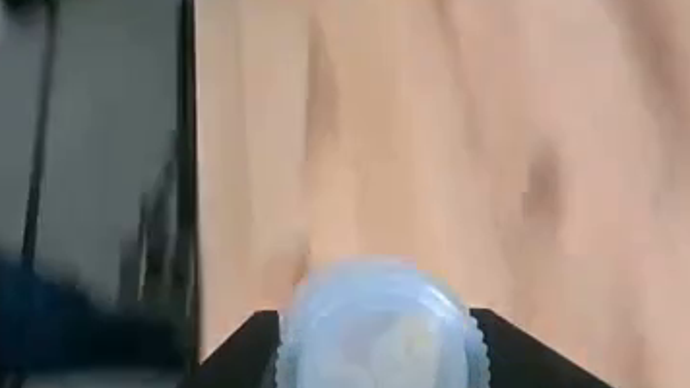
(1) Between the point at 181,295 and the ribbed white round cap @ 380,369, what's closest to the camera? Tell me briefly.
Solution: Closer: the ribbed white round cap @ 380,369
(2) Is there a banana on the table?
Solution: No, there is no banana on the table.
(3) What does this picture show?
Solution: A blurry view of a light wood-grain surface, with a pale, translucent rounded object with a ridged edge between two black gripper fingers and a dark area off to the left.
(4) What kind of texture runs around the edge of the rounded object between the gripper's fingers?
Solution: Its edge has a row of small ridges.
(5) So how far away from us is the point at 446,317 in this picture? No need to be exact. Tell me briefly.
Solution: Close to 0.09 meters.
